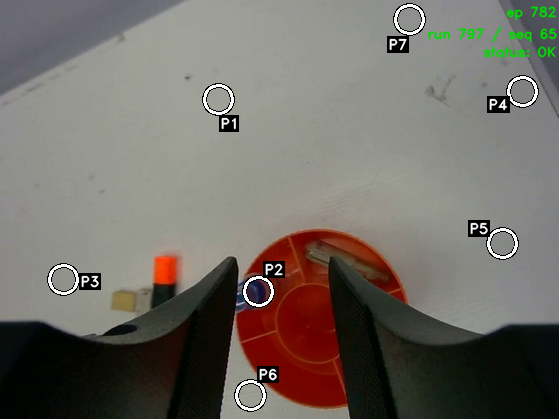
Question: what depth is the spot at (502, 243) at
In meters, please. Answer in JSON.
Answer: {"value_m": 0.35}

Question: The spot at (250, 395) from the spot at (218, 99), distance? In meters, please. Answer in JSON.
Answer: {"value_m": 0.36}

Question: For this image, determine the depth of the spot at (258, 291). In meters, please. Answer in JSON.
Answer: {"value_m": 0.26}

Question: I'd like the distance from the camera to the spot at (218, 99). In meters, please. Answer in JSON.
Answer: {"value_m": 0.44}

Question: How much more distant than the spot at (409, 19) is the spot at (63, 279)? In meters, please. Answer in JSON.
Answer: {"value_m": 0.06}

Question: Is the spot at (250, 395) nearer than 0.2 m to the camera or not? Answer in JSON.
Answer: {"value": false}

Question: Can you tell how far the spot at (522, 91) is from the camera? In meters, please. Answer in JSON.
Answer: {"value_m": 0.36}

